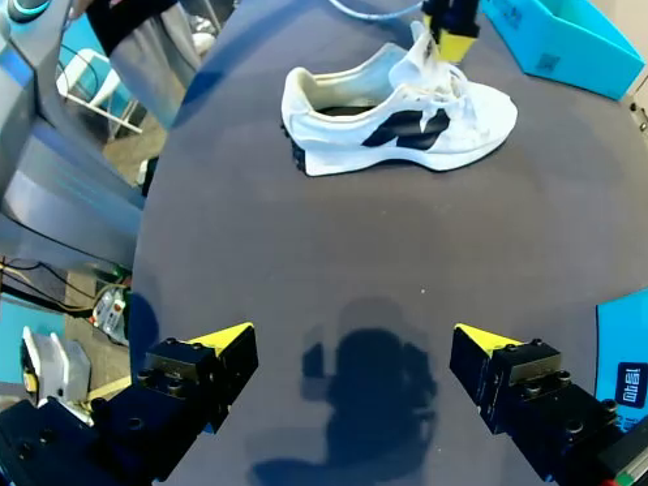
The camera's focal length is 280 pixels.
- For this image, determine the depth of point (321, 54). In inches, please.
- It's 15.7 in away.
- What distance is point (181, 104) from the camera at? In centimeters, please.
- Looks like 42.5 cm.
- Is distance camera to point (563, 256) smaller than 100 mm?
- no
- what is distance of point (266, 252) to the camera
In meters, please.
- Estimated at 0.312 m.
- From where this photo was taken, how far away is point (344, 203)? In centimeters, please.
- Close to 31.1 cm.
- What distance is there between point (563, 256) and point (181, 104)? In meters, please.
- I'd say 0.660 m.
